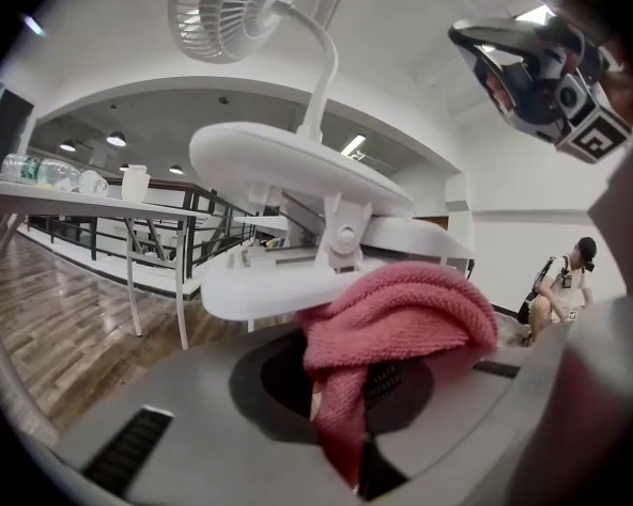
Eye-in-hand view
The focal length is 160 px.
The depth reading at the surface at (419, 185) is 2.88m.
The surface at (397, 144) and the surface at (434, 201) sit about 1.80m from each other.
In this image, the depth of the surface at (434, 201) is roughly 2.55m.
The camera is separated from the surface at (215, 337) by 0.87m.
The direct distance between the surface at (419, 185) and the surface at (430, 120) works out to 1.56m.
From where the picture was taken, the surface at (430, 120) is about 1.51m away.
